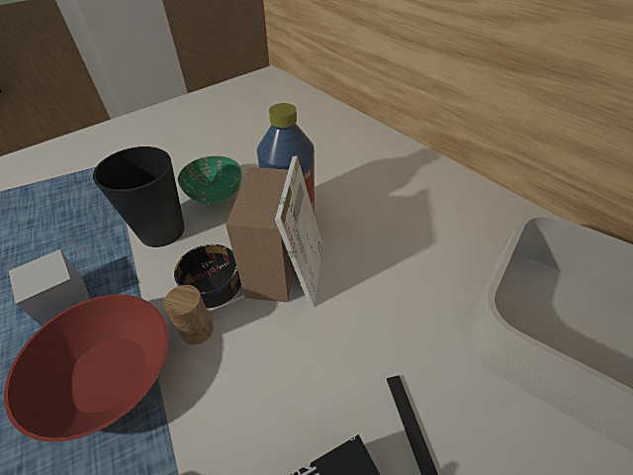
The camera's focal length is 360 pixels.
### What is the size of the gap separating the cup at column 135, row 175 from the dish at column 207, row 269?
5 centimeters.

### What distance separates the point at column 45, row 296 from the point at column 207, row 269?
16 centimeters.

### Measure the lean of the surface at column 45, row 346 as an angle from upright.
32°.

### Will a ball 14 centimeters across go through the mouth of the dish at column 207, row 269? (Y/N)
N.

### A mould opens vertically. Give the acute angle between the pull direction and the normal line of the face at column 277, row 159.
57°.

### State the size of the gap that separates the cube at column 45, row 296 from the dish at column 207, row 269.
10 centimeters.

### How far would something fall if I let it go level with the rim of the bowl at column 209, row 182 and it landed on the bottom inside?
4 centimeters.

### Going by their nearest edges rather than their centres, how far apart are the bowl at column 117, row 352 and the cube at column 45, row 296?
3 centimeters.

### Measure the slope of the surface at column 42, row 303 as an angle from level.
90°.

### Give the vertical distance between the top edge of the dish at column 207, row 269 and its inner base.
3 centimeters.

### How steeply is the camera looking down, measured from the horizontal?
48°.

